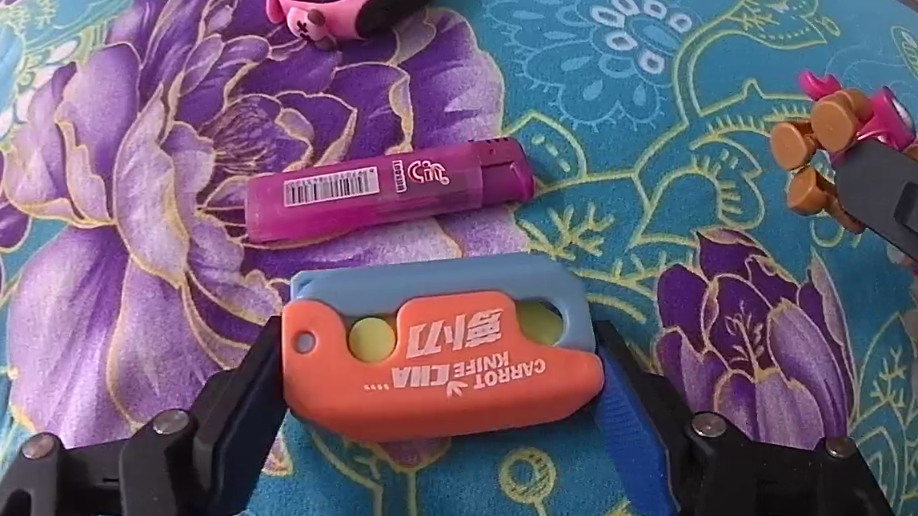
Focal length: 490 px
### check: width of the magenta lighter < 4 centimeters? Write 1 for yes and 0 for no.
1

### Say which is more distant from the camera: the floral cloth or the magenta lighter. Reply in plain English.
The floral cloth is further.

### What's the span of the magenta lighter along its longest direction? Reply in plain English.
It comes to about 8.1 centimeters.

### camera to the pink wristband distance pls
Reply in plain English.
Roughly 15.8 centimeters from the viewpoint.

